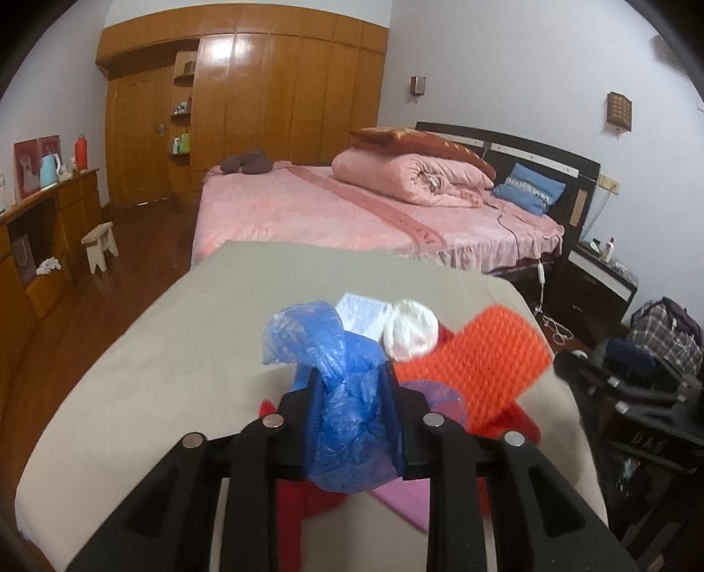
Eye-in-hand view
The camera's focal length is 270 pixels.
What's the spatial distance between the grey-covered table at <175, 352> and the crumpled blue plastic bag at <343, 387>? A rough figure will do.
22 centimetres or so.

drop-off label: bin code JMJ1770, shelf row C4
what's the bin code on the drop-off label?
JMJ1770

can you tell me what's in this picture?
a black gripper is holding a crumpled blue plastic bag over a pale table with some cloth items on it, in a bedroom with a pink bed and wooden cabinets.

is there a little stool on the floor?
yes, there is

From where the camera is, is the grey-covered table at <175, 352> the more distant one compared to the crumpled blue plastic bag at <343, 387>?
Yes

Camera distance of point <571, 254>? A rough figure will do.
Looks like 113 centimetres.

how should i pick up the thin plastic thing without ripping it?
grip it gently around the bunched-up middle and lift slowly.

